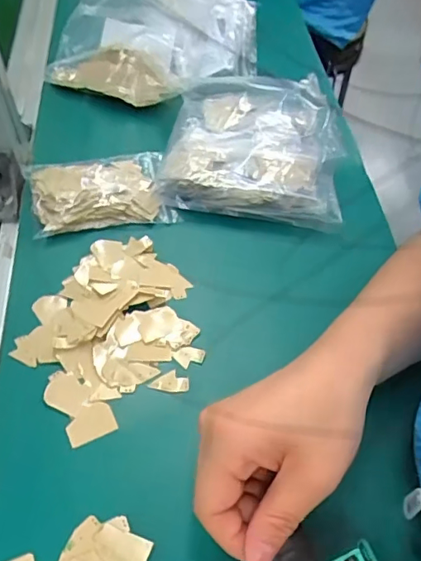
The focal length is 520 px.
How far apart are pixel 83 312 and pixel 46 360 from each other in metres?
0.042

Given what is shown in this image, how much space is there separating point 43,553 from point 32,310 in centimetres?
16.2

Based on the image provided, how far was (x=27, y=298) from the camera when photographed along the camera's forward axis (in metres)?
0.378

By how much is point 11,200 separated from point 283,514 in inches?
12.84

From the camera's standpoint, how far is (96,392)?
0.337 metres

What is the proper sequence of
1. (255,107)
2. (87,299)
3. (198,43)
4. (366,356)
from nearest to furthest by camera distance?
(366,356)
(87,299)
(255,107)
(198,43)

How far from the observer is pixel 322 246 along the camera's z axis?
423 millimetres

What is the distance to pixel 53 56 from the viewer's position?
545 millimetres

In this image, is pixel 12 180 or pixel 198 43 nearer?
pixel 12 180

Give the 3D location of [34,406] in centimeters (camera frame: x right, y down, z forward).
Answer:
(-11.1, 8.0, 33.0)

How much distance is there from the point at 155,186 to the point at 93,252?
0.083 metres

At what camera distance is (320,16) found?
93.0cm

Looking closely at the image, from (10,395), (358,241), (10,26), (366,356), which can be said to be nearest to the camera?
(366,356)

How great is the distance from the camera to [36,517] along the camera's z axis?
0.949 ft

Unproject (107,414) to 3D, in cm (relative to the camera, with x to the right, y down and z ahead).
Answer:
(-6.5, 8.5, 32.8)

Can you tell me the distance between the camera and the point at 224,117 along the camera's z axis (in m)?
0.482

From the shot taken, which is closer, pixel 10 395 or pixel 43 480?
pixel 43 480

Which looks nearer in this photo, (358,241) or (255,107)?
(358,241)

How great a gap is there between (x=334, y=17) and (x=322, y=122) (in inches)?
23.09

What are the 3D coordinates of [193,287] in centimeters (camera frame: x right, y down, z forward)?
(-1.2, 0.5, 39.5)

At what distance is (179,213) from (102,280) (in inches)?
3.57

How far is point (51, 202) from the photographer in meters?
0.418

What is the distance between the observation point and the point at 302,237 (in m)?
0.428
